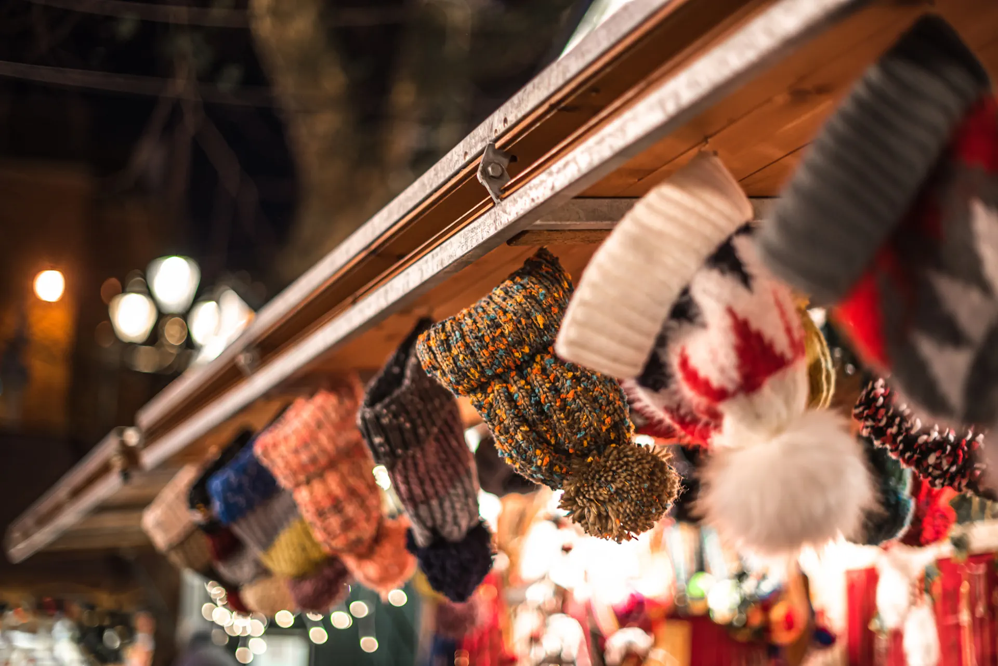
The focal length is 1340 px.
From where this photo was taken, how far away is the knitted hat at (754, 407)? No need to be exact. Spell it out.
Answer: One hundred seven centimetres.
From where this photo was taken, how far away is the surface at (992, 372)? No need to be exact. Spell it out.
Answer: Ninety-one centimetres.
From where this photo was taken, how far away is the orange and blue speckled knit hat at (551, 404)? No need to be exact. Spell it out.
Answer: One hundred twenty centimetres.
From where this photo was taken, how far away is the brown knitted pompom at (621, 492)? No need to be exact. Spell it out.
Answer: One hundred seventeen centimetres.
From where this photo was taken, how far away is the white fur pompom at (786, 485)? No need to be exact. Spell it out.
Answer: One hundred six centimetres.
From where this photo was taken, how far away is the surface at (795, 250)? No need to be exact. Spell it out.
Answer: Ninety-one centimetres.
